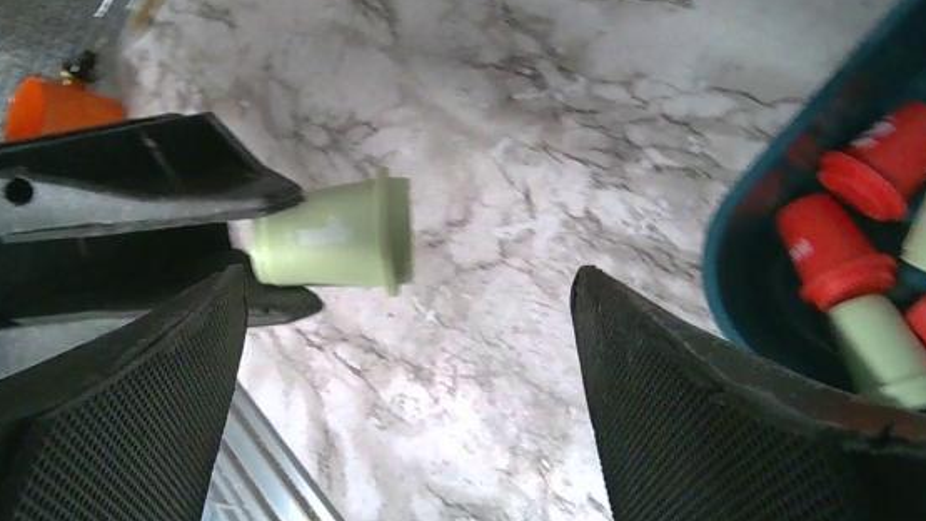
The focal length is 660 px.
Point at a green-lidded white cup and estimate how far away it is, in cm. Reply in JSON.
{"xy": [346, 237], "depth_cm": 16.7}
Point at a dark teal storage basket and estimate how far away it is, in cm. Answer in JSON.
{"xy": [900, 64], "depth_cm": 26.0}
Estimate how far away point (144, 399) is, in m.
0.09
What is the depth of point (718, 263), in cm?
26.3
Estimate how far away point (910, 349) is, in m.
0.25
